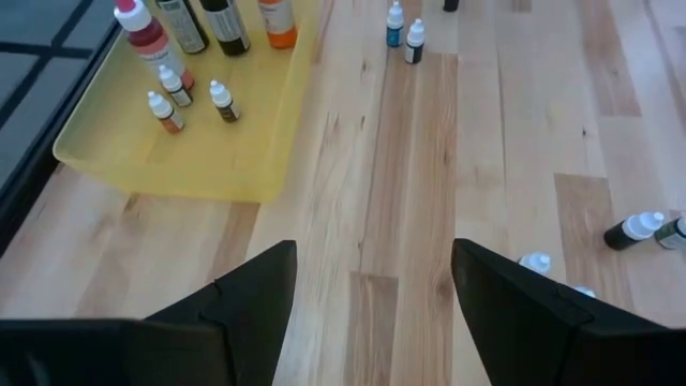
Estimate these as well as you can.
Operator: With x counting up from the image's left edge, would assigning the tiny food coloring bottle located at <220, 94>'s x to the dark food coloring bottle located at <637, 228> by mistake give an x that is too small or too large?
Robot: too small
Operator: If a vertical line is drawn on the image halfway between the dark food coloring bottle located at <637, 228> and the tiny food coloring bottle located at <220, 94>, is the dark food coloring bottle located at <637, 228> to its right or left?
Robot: right
